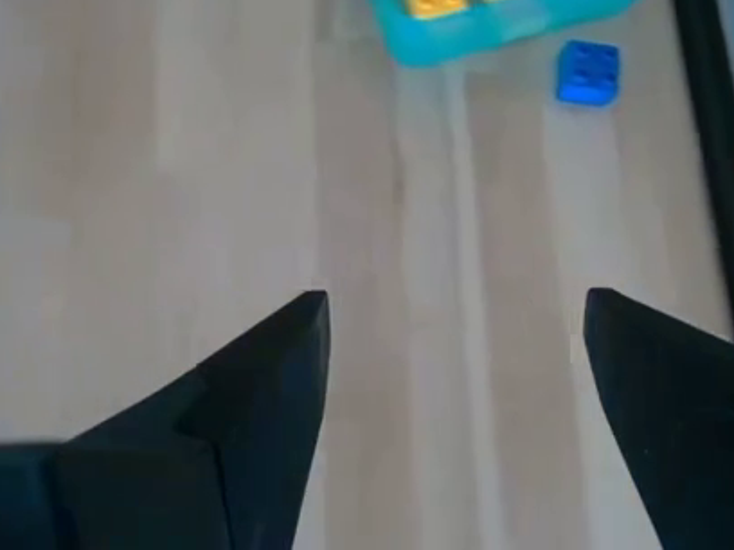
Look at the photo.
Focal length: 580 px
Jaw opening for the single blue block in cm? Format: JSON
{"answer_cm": 3.8}
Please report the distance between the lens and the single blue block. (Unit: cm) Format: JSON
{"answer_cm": 35.0}
